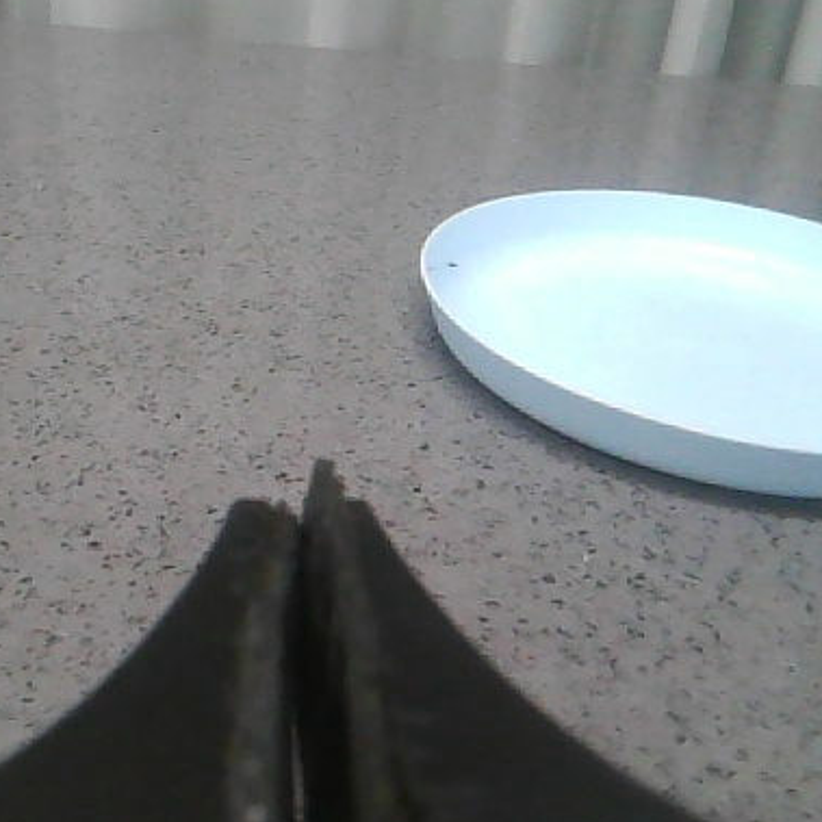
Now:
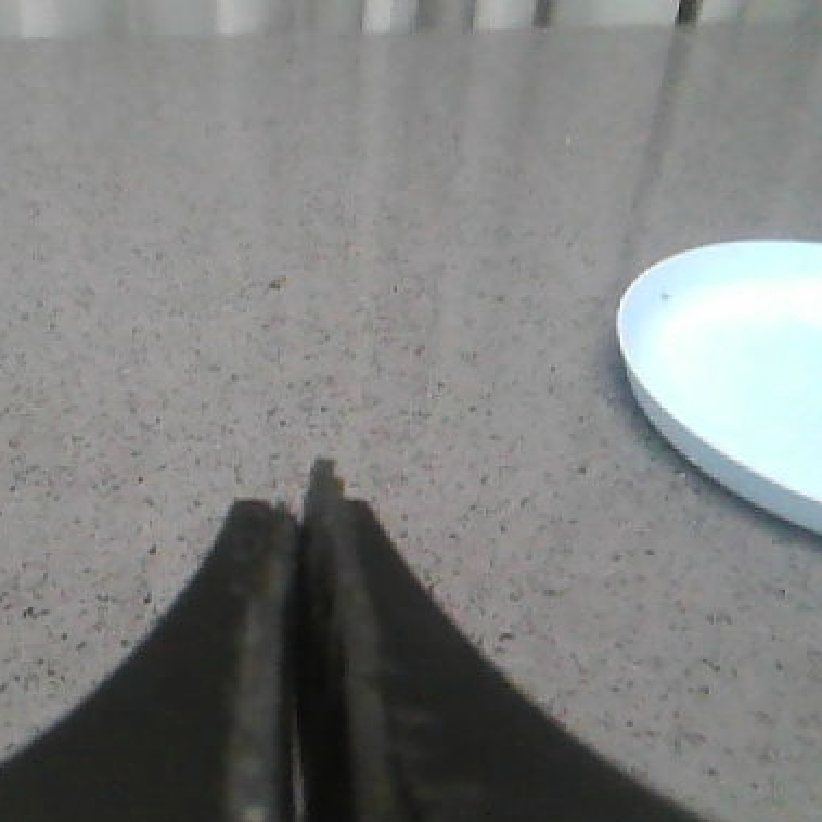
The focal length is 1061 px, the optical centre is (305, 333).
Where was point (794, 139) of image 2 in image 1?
out of view
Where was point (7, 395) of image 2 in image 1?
[272, 295]
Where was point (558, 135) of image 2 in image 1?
out of view
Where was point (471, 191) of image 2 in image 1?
[795, 200]
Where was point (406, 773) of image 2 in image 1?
on the gripper
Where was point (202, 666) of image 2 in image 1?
on the gripper
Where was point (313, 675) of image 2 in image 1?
on the gripper
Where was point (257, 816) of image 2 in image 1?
on the gripper
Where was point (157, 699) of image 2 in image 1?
on the gripper
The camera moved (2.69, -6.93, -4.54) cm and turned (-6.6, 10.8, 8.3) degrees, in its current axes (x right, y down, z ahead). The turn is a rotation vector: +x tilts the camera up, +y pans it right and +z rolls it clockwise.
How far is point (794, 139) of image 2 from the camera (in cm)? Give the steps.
Match in image 1: out of view, so can't triangulate
Estimated depth ≈ 62.6 cm
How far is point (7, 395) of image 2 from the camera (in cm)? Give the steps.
Match in image 1: (272, 295)
Lens distortion: small
Corrected for the turn = (272, 295) rotated by (6.6, -10.8, -8.3) degrees = (53, 189)
Parallax in y = 189 - 395 = -206 px
Pixels from centre = 189 - 333 = -144 px
Depth = (focal length · move down - pixels from centre · move ahead) / parallax = (1061 · (-6.93) - (-144) · (-4.54)) / (-206) = (-7352.73 - 653.76) / (-206) = -8006.49 / (-206) = 38.9 cm
